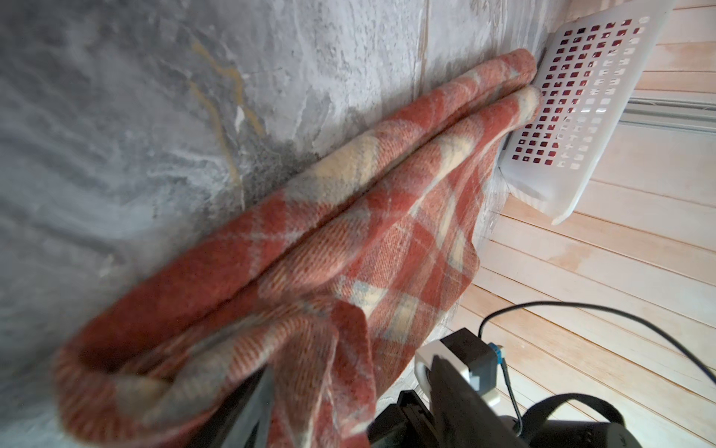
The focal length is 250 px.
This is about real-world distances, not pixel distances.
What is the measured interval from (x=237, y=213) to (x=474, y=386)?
0.183 meters

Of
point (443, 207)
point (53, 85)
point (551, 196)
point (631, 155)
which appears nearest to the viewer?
point (53, 85)

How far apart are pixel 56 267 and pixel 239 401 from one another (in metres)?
0.055

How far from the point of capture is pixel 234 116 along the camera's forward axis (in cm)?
7.7

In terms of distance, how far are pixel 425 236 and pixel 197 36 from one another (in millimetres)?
172

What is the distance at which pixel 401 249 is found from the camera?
170 millimetres

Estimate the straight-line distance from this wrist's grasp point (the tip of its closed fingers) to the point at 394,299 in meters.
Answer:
0.110

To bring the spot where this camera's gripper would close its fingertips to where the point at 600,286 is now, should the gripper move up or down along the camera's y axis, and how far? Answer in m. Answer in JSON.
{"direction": "down", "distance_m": 0.065}

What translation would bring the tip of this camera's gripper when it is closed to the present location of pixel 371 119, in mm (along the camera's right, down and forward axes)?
(10, -101, 29)

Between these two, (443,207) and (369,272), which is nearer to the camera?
(369,272)

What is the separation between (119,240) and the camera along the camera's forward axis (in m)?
0.066

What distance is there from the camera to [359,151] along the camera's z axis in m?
0.107

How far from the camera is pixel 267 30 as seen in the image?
0.246ft

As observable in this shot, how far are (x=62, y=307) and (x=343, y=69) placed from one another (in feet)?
0.366

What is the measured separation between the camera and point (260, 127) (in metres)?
0.084

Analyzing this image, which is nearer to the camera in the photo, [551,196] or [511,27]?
[511,27]

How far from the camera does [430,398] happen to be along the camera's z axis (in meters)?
0.100

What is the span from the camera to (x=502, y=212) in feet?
2.088

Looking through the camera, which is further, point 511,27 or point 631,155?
point 631,155

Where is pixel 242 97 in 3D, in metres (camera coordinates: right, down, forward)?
(-0.033, -0.038, 0.076)

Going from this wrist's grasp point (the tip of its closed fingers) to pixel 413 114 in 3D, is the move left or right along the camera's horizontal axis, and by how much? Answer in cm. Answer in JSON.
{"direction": "right", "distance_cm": 3.2}

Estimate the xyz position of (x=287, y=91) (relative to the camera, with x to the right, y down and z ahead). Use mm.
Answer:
(-22, -45, 87)

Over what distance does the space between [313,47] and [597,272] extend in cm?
72.6

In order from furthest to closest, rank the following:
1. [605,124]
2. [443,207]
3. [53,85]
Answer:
1. [605,124]
2. [443,207]
3. [53,85]

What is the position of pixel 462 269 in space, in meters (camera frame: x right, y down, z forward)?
(0.132, 0.045, 0.297)

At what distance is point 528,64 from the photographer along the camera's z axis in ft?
0.682
